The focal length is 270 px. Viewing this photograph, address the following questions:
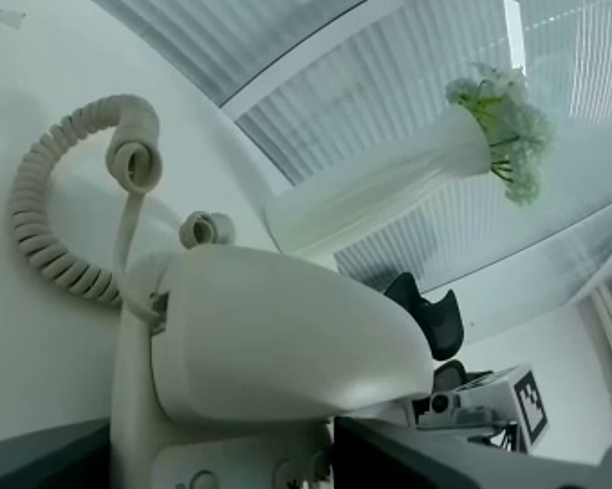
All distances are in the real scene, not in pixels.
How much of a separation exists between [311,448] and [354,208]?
0.235 metres

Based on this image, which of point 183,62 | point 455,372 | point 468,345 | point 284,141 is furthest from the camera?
point 468,345

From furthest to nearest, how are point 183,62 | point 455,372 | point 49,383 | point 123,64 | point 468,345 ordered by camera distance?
point 468,345 > point 455,372 > point 183,62 > point 123,64 > point 49,383

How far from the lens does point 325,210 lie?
0.285 m

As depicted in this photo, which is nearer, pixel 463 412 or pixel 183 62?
pixel 463 412

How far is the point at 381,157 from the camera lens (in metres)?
0.276

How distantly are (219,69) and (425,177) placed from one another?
0.990 feet

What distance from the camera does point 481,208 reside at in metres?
0.789

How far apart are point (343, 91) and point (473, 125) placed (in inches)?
10.07

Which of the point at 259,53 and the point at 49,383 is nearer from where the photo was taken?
the point at 49,383

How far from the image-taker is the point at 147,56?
0.795ft

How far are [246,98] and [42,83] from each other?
30.7 centimetres

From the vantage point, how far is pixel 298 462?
67 mm

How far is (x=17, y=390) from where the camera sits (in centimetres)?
5.2

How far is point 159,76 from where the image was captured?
243 mm

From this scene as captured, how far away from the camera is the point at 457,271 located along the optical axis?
1.107 m

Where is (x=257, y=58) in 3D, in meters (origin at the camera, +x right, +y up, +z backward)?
(-0.056, 0.264, -0.354)

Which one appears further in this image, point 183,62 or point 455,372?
point 455,372

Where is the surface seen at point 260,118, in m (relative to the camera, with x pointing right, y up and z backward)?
(-0.067, 0.208, -0.433)

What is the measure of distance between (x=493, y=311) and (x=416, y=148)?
1.949 meters

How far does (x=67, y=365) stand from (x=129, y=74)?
250mm

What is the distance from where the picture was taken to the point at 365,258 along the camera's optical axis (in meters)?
0.876

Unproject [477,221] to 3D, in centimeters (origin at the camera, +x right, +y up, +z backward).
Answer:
(54.1, 8.7, -83.7)
